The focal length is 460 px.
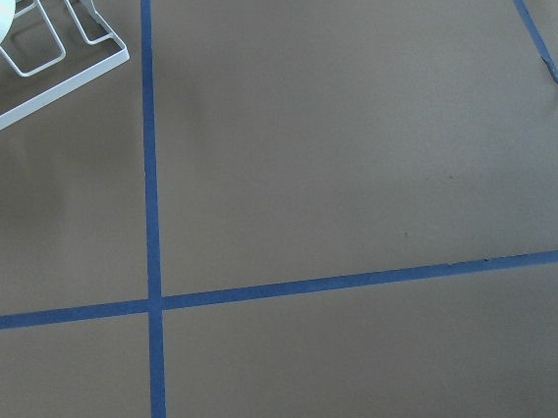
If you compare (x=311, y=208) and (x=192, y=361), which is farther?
(x=311, y=208)

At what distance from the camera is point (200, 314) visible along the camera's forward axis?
34.1 centimetres

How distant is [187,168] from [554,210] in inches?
12.58

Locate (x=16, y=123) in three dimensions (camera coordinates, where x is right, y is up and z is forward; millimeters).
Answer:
(-230, 75, 394)

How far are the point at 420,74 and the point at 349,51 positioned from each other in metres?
0.074

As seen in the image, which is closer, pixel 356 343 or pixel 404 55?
pixel 356 343

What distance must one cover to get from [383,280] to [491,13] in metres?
0.329

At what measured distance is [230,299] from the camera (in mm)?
348

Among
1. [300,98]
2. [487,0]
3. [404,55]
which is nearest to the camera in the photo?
[300,98]

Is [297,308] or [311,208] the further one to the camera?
[311,208]

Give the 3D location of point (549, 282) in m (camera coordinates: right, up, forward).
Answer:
(0.218, -0.059, 0.373)

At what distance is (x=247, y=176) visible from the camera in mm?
391

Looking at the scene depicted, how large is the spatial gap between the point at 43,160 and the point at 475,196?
14.61 inches

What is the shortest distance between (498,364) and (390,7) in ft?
1.185

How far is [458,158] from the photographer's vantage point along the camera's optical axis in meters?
0.414

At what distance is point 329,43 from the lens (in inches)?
18.01

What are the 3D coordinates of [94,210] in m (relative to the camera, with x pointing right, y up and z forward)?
(-0.149, -0.001, 0.368)

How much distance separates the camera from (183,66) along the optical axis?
43.3 centimetres

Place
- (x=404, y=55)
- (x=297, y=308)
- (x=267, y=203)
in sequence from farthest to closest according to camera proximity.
1. (x=404, y=55)
2. (x=267, y=203)
3. (x=297, y=308)

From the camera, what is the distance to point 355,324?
347 mm

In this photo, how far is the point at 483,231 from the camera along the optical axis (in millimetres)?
387

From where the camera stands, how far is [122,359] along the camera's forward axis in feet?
1.064

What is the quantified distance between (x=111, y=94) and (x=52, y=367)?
23.6 centimetres
